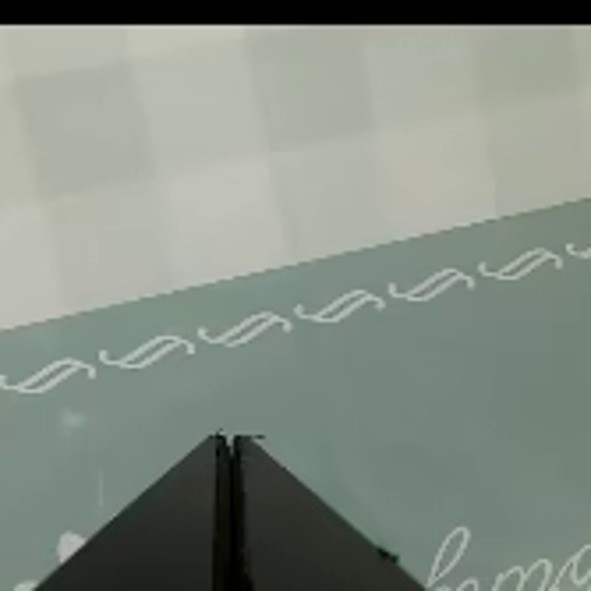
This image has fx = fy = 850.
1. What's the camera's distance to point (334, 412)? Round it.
Estimated at 31 centimetres.
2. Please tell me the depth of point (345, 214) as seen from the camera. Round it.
About 30 centimetres from the camera.
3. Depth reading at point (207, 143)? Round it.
I'd estimate 29 centimetres.
